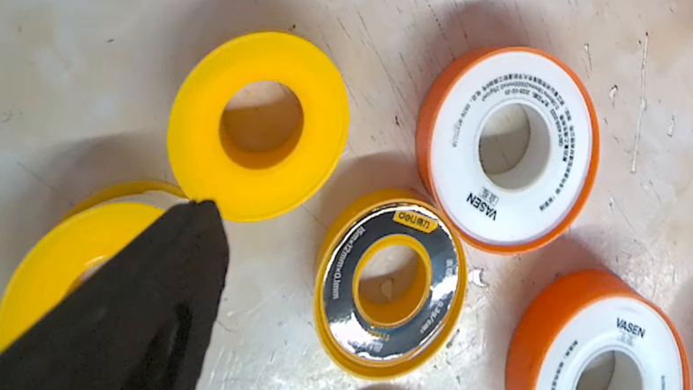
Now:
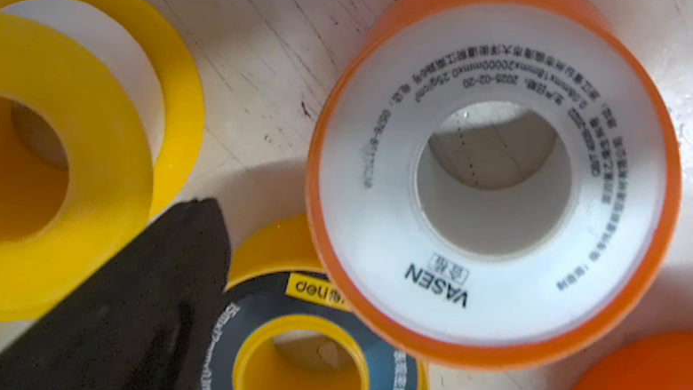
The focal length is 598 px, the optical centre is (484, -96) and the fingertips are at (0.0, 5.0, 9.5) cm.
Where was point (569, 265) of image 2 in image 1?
[546, 196]
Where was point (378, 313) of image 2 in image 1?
[453, 223]
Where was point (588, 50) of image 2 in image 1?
[561, 79]
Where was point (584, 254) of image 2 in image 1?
[553, 190]
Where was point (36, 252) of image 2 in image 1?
[278, 180]
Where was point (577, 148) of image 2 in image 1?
[553, 130]
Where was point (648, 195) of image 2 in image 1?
[583, 159]
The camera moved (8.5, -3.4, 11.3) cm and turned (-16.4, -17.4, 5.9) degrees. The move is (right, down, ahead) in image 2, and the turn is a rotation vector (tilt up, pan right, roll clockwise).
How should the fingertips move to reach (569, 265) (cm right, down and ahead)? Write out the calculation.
Match in image 1: (546, 196)
Lens distortion: small
With the camera's turn undone = (546, 196) rotated by (16.4, 17.4, -5.9) degrees = (749, 3)
Parallax in y = 3 - 265 = -262 px
Pixels from centre = 3 - (-96) = 99 px
Depth = (focal length × move down - pixels from centre × move ahead) / parallax = (598 × (-3.4) - 99 × 11.3) / (-262) = (-2033.2 - 1118.7) / (-262) = -3151.9 / (-262) = 12.0 cm
Right of the camera ≈ 1.7 cm
Down from the camera ≈ 6.8 cm
From the fingertips = (right, down, depth) - fingertips = (1.7, 6.8, 12.0) - (0.0, 5.0, 9.5) = (1.7, 1.8, 2.5) cm
Between the fingers? no
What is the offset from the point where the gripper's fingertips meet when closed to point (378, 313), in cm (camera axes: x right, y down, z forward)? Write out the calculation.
Match in image 1: (453, 223)
Lens distortion: small
With the camera's turn undone = (453, 223) rotated by (16.4, 17.4, -5.9) degrees = (655, 26)
Parallax in y = 26 - 313 = -287 px
Pixels from centre = 26 - (-96) = 122 px
Depth = (focal length × move down - pixels from centre × move ahead) / parallax = (598 × (-3.4) - 122 × 11.3) / (-287) = (-2033.2 - 1378.6) / (-287) = -3411.8 / (-287) = 11.9 cm
Right of the camera ≈ -2.1 cm
Down from the camera ≈ 7.6 cm
From the fingertips = (right, down, depth) - fingertips = (-2.1, 7.6, 11.9) - (0.0, 5.0, 9.5) = (-2.1, 2.6, 2.4) cm
Between the fingers? no
